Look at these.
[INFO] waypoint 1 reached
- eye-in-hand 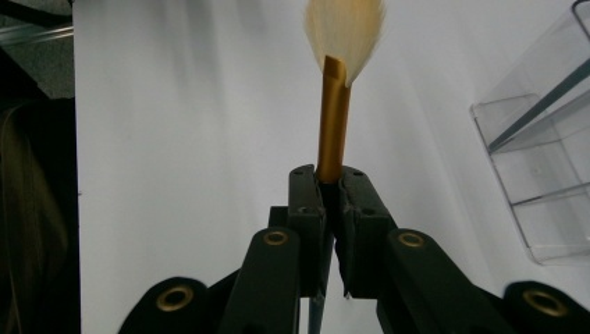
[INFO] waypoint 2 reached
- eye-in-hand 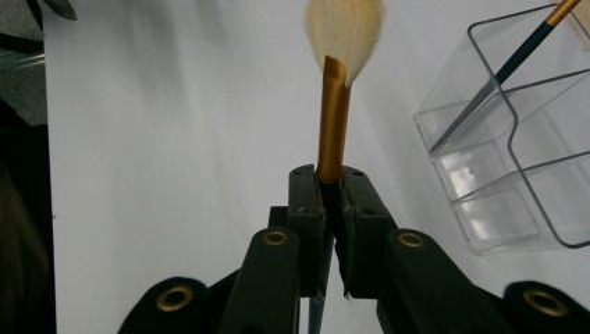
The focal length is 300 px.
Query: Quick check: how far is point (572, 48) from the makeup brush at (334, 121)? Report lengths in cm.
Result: 33.3
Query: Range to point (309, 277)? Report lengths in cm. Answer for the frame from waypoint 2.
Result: 8.0
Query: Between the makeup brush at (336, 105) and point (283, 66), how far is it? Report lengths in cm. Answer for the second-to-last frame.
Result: 19.3
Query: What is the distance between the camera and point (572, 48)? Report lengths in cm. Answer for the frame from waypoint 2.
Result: 28.5
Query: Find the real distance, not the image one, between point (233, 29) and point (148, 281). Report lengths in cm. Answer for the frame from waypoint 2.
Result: 24.8
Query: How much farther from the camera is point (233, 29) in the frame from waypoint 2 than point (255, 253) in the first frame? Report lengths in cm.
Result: 24.5
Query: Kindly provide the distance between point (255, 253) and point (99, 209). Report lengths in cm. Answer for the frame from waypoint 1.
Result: 22.2
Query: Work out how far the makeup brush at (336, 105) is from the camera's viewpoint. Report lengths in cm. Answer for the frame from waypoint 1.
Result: 8.7
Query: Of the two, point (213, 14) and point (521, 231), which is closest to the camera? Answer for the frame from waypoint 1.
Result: point (521, 231)
